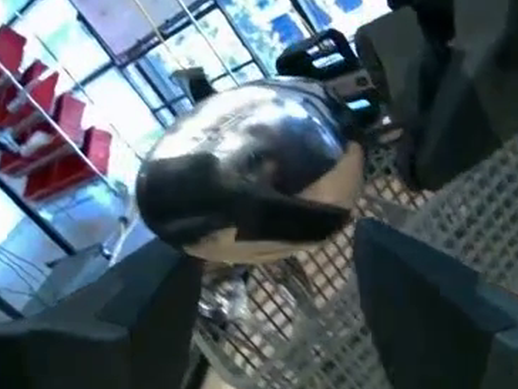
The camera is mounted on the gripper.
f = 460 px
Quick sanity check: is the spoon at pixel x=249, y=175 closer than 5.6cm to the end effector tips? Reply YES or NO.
YES

